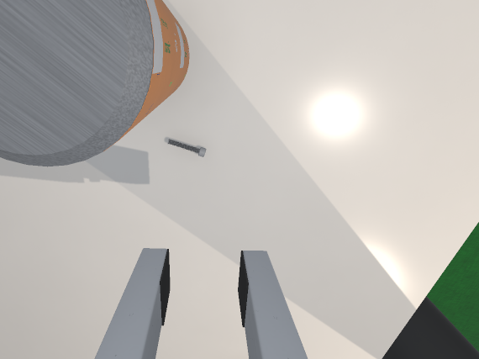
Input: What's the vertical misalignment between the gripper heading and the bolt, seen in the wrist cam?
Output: Up by 1.0 inches.
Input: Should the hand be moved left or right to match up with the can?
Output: Left.
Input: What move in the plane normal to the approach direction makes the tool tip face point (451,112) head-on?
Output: Right by 6.4 inches / up by 1.9 inches.
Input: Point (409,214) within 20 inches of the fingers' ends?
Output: Yes.
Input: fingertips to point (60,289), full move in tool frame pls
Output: Left by 5.0 inches / down by 3.9 inches / forward by 3.9 inches.
